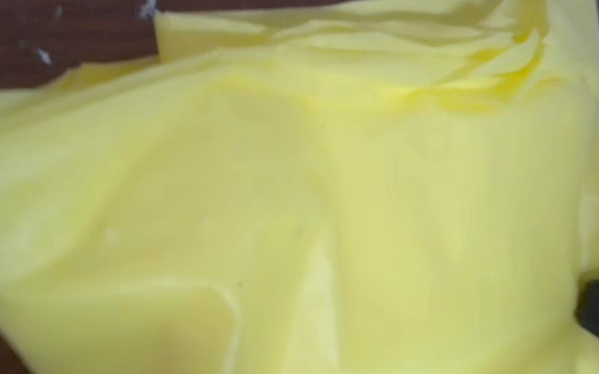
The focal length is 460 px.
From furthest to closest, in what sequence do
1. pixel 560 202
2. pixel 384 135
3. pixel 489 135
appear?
pixel 560 202, pixel 489 135, pixel 384 135

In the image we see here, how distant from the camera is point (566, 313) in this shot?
0.170 metres

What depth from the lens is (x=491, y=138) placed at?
5.56 inches

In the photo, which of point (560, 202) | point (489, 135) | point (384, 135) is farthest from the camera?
point (560, 202)

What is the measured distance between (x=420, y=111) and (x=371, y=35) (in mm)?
22

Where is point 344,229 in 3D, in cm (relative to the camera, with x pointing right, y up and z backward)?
(1.0, -1.0, -11.0)

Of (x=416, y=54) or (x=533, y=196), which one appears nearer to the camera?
(x=416, y=54)

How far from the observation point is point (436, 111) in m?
0.130

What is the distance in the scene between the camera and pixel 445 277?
129 mm

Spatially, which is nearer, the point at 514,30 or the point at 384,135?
the point at 384,135

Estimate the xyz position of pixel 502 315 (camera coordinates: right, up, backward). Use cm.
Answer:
(5.8, -3.6, -14.4)

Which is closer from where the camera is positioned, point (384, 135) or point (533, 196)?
point (384, 135)

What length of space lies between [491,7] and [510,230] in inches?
2.50

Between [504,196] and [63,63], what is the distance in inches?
4.80

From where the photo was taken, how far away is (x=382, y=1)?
13.7 cm

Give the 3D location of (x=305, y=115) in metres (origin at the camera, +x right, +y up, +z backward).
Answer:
(0.001, 0.015, -0.109)

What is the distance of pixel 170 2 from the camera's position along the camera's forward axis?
10.4cm

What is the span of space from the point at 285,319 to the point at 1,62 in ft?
0.249

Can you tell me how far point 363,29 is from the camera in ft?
0.409

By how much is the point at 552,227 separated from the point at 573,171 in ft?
0.068

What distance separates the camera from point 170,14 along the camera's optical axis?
102 millimetres

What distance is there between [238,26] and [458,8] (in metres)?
0.074

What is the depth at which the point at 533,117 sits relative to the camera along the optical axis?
15.5 centimetres
